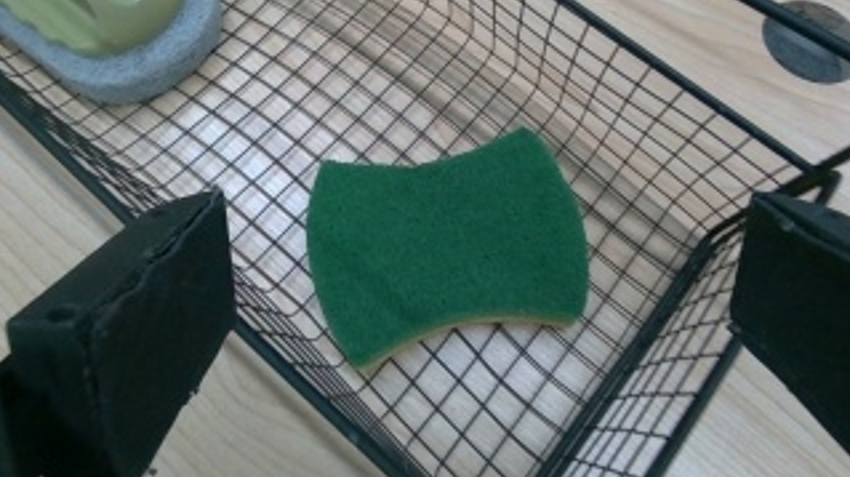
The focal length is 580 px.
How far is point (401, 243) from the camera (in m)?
0.207
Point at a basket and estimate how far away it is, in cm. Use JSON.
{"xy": [403, 49], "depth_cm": 27.3}
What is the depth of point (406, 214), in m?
0.211
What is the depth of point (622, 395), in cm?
21.6
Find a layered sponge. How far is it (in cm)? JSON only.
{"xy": [448, 238], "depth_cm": 20.8}
